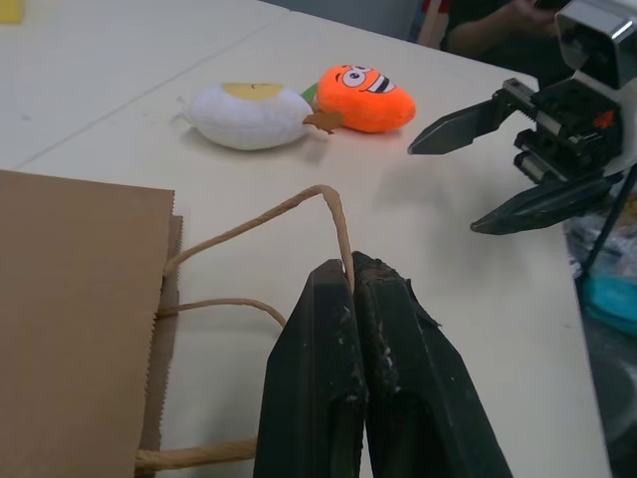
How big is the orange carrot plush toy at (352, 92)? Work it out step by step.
True span ≈ 8.7 cm
Opposite edges: (324, 74), (402, 126)
Span in the image = sqrt((402 - 324)^2 + (126 - 74)^2) = 94 px
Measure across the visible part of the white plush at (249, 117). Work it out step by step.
True span ≈ 9.0 cm
Opposite edges: (187, 114), (302, 120)
Span in the image = sqrt((302 - 187)^2 + (120 - 114)^2) = 115 px
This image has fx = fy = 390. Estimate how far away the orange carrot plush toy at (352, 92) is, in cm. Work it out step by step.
Distance = focal length * true span / span in the image = 390 * 8.7 / 94 = 36.1 cm
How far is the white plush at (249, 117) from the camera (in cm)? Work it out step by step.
Distance = focal length * true span / span in the image = 390 * 9.0 / 115 = 30.5 cm
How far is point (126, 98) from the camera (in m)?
0.345
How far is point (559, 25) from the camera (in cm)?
20.7
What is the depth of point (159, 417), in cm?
16.4
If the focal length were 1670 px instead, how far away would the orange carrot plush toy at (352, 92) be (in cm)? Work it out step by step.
Distance = focal length * true span / span in the image = 1670 * 8.7 / 94 = 154.6 cm
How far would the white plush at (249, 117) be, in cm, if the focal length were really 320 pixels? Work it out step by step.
Distance = focal length * true span / span in the image = 320 * 9.0 / 115 = 25.0 cm
